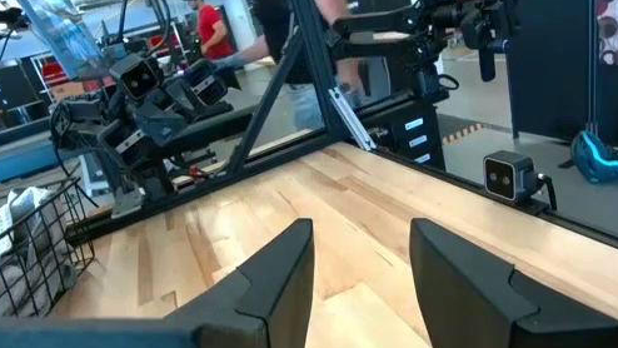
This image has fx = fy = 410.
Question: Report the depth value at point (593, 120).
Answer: Roughly 211.0 centimetres.

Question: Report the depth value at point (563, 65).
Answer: Estimated at 215.7 centimetres.

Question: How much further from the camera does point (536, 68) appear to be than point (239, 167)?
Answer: 155.3 centimetres more distance.

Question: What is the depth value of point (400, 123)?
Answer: Looks like 85.4 centimetres.

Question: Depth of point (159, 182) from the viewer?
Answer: It's 72.8 centimetres away.

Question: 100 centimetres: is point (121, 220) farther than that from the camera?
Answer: No.

